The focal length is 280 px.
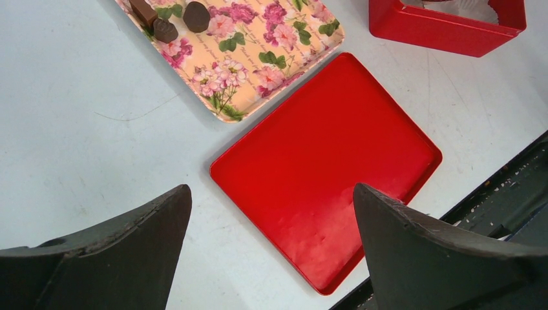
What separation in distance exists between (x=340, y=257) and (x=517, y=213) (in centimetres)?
27.5

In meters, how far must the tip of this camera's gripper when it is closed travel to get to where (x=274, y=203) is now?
0.18

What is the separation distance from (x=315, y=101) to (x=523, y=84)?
1.179ft

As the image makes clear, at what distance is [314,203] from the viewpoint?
1.103ft

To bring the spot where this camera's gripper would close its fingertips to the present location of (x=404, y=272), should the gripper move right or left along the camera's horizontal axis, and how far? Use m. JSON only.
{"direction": "right", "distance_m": 0.045}

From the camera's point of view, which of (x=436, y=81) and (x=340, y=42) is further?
(x=436, y=81)

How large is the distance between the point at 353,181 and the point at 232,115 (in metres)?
0.17

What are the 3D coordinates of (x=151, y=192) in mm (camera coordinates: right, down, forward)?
(-136, 40, 304)

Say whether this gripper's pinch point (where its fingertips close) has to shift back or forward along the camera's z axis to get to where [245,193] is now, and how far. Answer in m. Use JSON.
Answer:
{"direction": "forward", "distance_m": 0.173}

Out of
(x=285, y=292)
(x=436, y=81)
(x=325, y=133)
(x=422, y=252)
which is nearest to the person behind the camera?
(x=422, y=252)

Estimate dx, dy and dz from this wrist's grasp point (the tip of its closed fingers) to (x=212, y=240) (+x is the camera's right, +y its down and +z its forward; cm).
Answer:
(-6.8, 7.6, 15.8)

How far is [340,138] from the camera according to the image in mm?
359

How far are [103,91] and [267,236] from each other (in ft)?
0.82

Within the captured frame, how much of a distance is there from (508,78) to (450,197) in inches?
9.10

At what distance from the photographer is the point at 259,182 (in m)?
0.33

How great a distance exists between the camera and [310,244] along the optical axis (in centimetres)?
32.6

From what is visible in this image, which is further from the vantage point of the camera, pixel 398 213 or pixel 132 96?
pixel 132 96

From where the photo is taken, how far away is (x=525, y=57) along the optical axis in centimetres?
45.3

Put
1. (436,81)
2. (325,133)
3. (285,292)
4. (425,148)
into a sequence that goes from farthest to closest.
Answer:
1. (436,81)
2. (425,148)
3. (325,133)
4. (285,292)

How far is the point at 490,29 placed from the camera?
37.2cm

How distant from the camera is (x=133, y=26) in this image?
13.16 inches

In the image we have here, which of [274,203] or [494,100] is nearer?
[274,203]

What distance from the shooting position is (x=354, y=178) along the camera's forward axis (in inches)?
13.88

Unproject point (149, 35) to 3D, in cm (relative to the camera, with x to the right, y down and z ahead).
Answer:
(-14.9, -14.3, 32.6)

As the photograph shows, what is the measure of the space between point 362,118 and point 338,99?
4.1 cm

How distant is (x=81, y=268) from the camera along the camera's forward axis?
0.06m

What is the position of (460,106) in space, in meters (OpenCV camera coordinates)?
(0.274, -0.072, 0.409)
